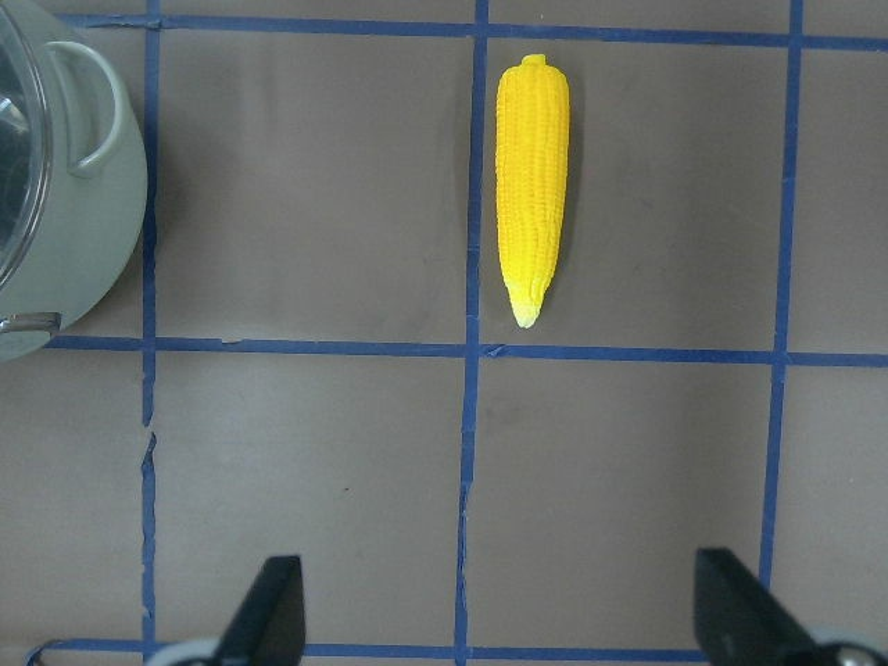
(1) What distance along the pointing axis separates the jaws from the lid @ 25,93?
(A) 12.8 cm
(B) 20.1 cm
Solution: B
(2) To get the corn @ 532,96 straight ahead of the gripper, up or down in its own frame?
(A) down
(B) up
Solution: B
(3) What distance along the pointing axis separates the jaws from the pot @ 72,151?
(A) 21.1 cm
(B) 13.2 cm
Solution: A
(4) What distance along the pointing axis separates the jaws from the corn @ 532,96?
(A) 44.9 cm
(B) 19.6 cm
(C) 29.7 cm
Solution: C
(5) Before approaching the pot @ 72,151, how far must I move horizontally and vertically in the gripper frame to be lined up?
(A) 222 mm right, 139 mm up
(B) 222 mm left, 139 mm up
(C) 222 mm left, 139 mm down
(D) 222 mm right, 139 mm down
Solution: B
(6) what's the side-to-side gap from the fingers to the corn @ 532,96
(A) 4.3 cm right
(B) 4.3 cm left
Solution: A
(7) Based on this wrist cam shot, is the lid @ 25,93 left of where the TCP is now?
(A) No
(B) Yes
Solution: B
